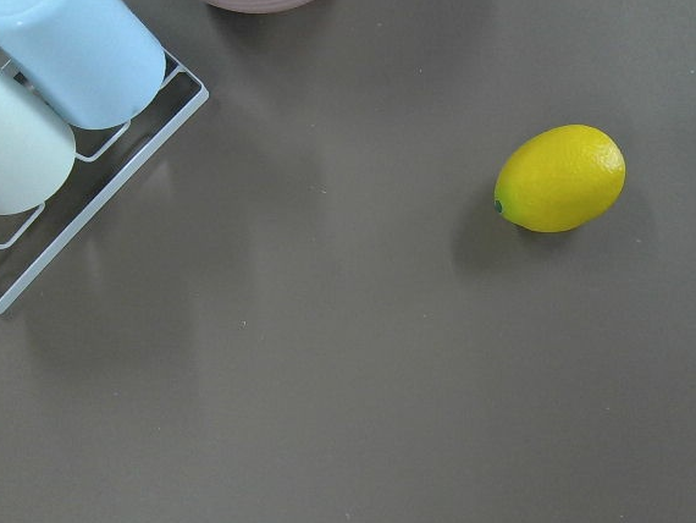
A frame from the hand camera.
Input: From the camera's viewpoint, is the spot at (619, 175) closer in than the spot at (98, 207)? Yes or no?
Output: Yes.
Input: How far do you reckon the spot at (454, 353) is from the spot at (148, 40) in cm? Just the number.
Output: 28.0
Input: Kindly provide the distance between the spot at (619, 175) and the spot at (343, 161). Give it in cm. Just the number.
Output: 18.7
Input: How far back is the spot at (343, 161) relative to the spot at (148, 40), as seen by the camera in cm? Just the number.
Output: 8.9
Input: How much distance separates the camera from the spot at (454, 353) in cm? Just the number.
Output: 39.8
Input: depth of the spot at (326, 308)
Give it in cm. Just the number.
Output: 40.7
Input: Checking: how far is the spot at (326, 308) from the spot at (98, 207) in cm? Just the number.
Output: 18.5
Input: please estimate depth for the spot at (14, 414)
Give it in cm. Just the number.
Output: 40.8
